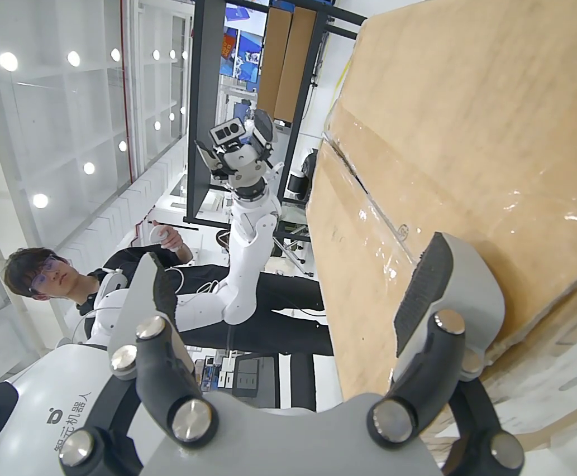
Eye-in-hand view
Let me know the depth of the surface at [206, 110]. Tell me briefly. Close to 899mm.
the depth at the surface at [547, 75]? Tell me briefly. Somewhere near 70mm.
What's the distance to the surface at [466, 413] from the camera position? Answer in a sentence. It's 73mm away.
